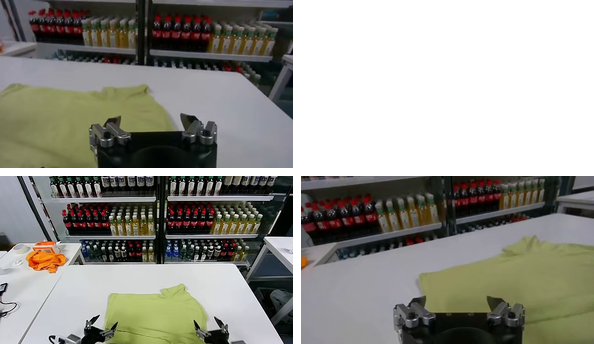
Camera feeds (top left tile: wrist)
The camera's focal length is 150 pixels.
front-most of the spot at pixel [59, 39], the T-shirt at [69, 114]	The T-shirt at [69, 114]
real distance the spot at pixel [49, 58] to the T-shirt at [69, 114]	1.265 meters
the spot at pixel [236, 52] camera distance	1.098 meters
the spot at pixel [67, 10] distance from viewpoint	1.270 meters
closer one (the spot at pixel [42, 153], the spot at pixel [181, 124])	The spot at pixel [42, 153]
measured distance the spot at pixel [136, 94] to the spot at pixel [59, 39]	1.107 meters
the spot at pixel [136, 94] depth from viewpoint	0.478 meters
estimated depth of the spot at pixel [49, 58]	1.397 meters
